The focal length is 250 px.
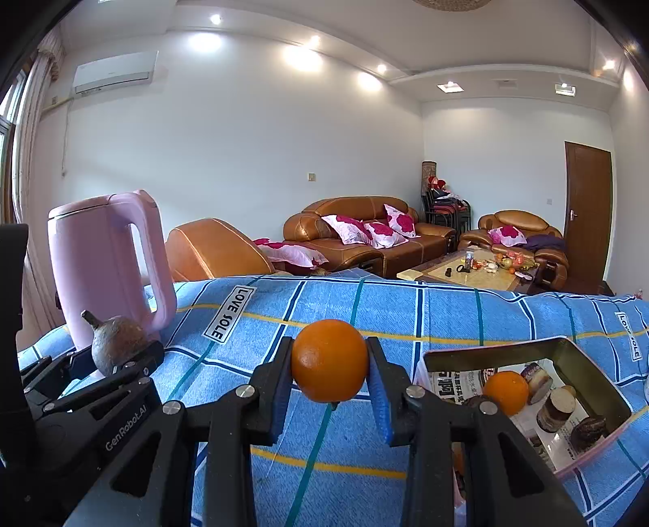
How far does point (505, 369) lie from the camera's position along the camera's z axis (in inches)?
8.17

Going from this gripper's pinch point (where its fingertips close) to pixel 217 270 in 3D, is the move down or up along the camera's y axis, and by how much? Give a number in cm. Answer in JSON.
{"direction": "up", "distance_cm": 6.9}

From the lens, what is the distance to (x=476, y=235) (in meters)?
2.800

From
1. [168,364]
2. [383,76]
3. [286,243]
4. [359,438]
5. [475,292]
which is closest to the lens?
[359,438]

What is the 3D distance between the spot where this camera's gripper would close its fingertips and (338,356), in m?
0.031

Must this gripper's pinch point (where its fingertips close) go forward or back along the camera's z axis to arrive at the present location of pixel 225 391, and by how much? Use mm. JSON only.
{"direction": "forward", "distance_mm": 87}

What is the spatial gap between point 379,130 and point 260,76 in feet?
6.136

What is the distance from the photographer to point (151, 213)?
0.671ft

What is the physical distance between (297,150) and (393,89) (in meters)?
2.273

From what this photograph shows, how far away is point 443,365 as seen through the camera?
21.3cm

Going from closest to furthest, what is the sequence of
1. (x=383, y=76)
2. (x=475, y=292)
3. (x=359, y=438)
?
(x=359, y=438) < (x=475, y=292) < (x=383, y=76)

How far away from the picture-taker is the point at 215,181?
1.923 metres

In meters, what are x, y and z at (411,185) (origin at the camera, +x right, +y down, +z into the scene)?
(1.397, -1.544, 3.751)

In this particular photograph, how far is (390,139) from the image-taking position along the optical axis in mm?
3221

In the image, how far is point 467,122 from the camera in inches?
122.38

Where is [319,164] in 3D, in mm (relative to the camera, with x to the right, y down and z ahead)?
(-88, -1283, 2587)

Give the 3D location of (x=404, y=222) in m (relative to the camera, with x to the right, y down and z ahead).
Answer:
(0.934, -0.692, 2.877)

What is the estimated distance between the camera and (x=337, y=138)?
8.669 feet

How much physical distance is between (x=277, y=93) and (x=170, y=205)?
5.113 feet

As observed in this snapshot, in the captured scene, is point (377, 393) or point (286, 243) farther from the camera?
point (286, 243)

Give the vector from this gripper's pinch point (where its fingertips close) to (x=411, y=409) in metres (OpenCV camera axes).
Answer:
(0.027, 0.007, -0.058)

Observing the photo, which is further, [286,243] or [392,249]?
[392,249]

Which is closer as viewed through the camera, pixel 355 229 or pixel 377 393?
pixel 377 393

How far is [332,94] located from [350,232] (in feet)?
6.083

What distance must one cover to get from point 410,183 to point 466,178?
991 mm

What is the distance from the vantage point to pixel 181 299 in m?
0.358

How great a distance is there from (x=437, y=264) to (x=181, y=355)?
66.05 inches
